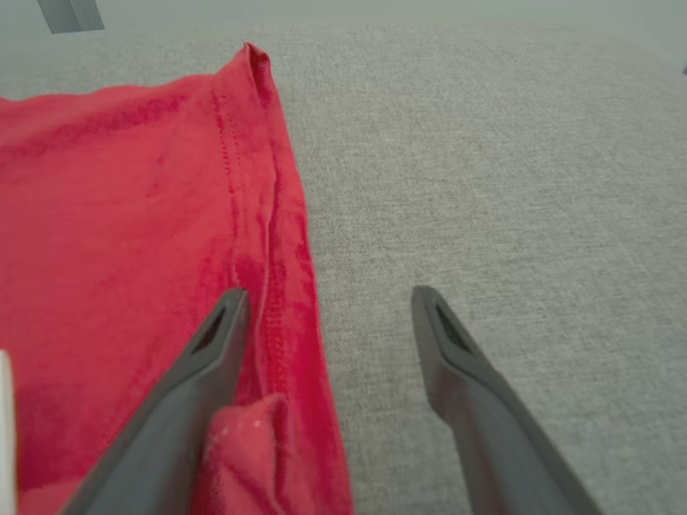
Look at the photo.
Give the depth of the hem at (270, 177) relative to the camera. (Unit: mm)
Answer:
about 146 millimetres
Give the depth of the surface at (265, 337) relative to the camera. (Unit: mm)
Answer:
about 109 millimetres
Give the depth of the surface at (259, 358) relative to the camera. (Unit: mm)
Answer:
about 105 millimetres
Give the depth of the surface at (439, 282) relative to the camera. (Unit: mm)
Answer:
about 129 millimetres
